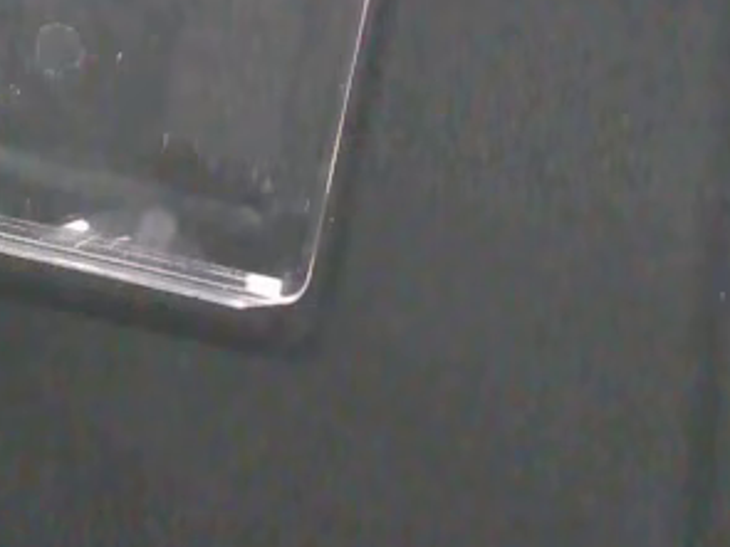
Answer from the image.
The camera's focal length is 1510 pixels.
How far does point 219,444 lie from the point of view of this shot?
Answer:
roughly 29.3 cm
Say the depth of point 360,65.
Answer:
roughly 32.3 cm
From the camera, how far is point 176,340?
Answer:
roughly 29.8 cm
From the camera, how far is point 639,16?
Answer:
roughly 34.0 cm
